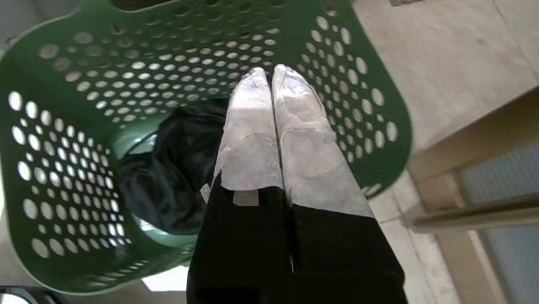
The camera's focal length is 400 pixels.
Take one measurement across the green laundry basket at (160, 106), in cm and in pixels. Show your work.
Actual span ≈ 39.5 cm
Opposite edges: (1, 163), (364, 34)
Span in the image = √((364 − 1)² + (163 − 34)²) = 385 px
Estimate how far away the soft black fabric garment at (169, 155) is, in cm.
61.8
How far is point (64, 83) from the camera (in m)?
0.489
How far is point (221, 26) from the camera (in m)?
0.512
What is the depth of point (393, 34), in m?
0.745
